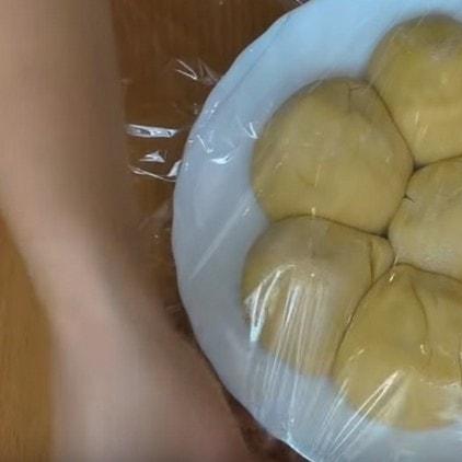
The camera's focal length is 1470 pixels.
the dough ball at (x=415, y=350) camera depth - 641 mm.
